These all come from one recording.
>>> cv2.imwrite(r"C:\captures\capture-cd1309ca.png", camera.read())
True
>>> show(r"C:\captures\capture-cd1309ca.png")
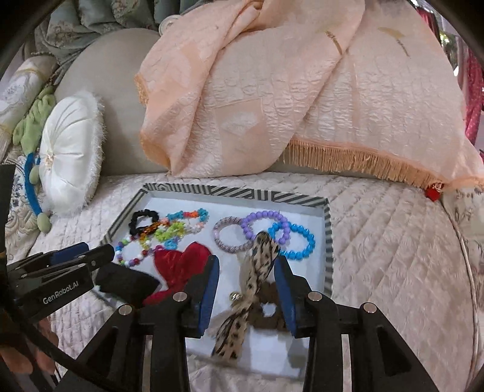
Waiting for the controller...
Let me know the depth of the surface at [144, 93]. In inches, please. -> 12.4 in
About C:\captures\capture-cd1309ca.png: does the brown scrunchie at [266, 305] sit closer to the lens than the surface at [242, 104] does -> yes
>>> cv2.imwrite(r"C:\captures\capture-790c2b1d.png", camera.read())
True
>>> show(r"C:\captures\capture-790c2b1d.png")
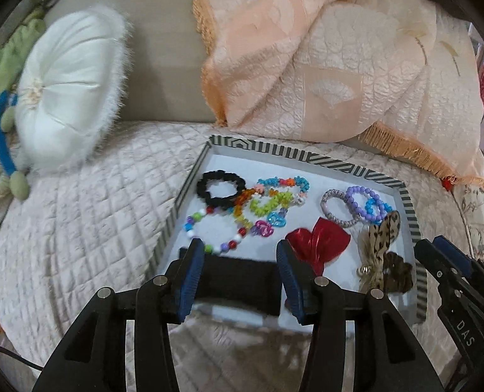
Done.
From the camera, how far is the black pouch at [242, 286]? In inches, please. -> 6.4 in
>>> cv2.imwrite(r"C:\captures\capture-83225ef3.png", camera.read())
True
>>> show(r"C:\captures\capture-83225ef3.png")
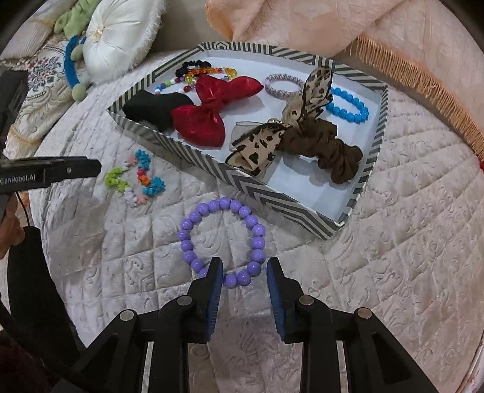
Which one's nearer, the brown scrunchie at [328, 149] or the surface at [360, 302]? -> the surface at [360, 302]
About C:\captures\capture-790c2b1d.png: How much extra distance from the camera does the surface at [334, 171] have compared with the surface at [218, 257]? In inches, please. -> 3.6 in
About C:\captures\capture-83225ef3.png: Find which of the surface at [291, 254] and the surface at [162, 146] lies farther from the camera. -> the surface at [162, 146]
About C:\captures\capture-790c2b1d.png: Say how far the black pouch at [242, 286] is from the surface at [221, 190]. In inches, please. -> 5.3 in
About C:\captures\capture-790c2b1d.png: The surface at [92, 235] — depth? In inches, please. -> 8.3 in
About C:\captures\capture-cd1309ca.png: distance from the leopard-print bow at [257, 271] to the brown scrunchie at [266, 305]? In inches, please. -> 1.5 in
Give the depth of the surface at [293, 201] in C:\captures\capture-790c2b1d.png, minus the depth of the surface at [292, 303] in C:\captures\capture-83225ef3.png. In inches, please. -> 6.9 in
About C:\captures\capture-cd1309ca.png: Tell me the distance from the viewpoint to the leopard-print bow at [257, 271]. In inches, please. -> 7.4 in
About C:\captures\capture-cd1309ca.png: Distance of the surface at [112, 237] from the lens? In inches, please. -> 10.3 in
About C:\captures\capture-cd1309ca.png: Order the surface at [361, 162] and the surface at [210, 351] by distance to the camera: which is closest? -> the surface at [210, 351]
